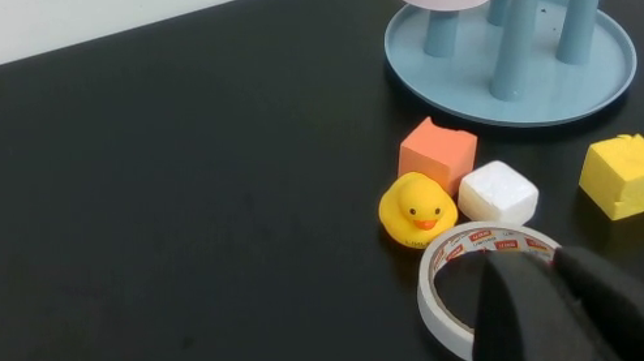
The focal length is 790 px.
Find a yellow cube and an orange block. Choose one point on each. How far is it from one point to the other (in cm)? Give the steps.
Yellow cube: at (618, 170), depth ≈ 49.4 cm
Orange block: at (438, 153), depth ≈ 52.0 cm
Difference in the image plane ≈ 10.4 cm
Depth difference = 52.0 - 49.4 = 2.6 cm
Distance = √(difference in the image plane² + depth difference²) = √(10.4² + 2.6²) = 10.7 cm
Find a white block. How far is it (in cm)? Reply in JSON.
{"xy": [496, 194], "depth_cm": 49.9}
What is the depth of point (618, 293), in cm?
9.7
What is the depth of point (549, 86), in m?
0.621
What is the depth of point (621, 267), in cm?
47.6
